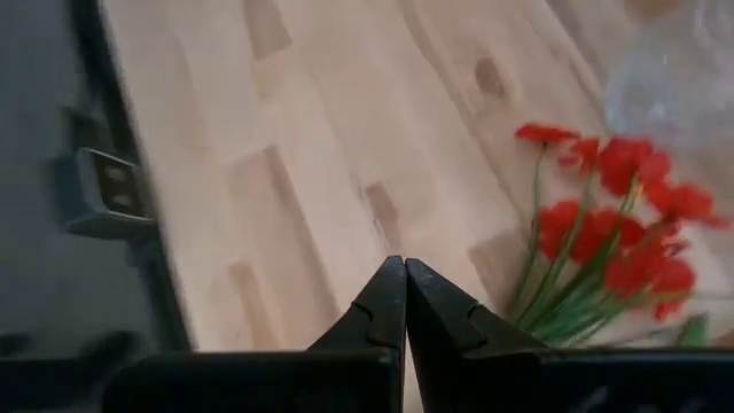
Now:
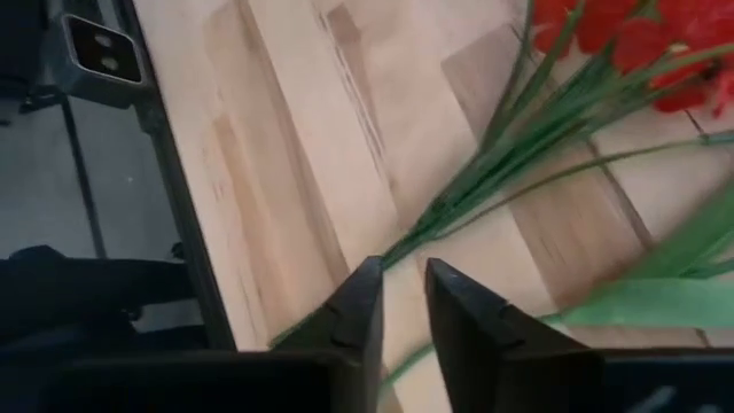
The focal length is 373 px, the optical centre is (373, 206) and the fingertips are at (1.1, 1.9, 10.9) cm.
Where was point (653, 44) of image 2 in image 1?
[631, 279]
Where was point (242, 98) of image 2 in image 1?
[269, 248]
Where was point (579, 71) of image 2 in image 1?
[574, 278]
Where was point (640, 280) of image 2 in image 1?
out of view
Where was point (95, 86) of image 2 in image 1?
[101, 224]
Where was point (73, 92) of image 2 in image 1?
[74, 230]
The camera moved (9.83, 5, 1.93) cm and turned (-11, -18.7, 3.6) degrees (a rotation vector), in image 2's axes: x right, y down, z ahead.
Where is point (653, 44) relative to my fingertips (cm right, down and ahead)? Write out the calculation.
In image 1: (631, 279)
Lens distortion: small
Corrected for the turn = (631, 279) rotated by (11, 18.7, -3.6) degrees = (870, 193)
Shift in x = 870 - 653 = 217 px
Pixels from centre = 870 - 373 = 497 px
Depth = (focal length · move right - pixels from centre · move ahead) / shift = (373 · 9.83 - 497 · 1.93) / 217 = (3666.59 - 959.21) / 217 = 2707.38 / 217 = 12.5 cm
Right of the camera = (x - centre x) · depth / focal length = (653 - 373) · 12.5 / 373 = 9.4 cm
Down from the camera = (y - centre y) · depth / focal length = (44 - 206) · 12.5 / 373 = -5.4 cm
Offset = (right, down, depth) - fingertips = (9.4, -5.4, 12.5) - (1.1, 1.9, 10.9) = (8.3, -7.3, 1.6) cm
Is that point where the fingertips would close? no
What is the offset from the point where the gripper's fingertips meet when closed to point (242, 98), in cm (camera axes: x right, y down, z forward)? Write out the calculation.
In image 1: (269, 248)
Lens distortion: small
Corrected for the turn = (269, 248) rotated by (11, 18.7, -3.6) degrees = (394, 178)
Shift in x = 394 - 242 = 152 px
Pixels from centre = 394 - 373 = 21 px
Depth = (focal length · move right - pixels from centre · move ahead) / shift = (373 · 9.83 - 21 · 1.93) / 152 = (3666.59 - 40.53) / 152 = 3626.06 / 152 = 23.9 cm
Right of the camera = (x - centre x) · depth / focal length = (242 - 373) · 23.9 / 373 = -8.4 cm
Down from the camera = (y - centre y) · depth / focal length = (98 - 206) · 23.9 / 373 = -6.9 cm
Offset = (right, down, depth) - fingertips = (-8.4, -6.9, 23.9) - (1.1, 1.9, 10.9) = (-9.5, -8.8, 13.0) cm
Is that point where the fingertips would close? no
